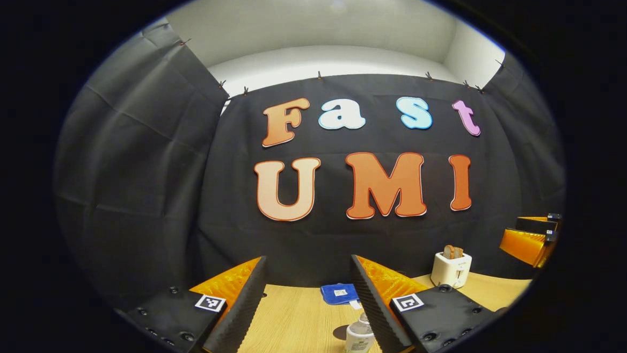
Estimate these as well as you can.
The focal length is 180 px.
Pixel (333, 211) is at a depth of 67 cm.
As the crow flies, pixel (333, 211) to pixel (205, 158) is 77 cm.
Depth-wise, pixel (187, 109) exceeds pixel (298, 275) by 10 cm.
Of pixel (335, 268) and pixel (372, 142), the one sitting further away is pixel (372, 142).
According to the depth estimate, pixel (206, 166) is 84 cm from the camera.
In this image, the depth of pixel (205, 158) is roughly 84 cm.
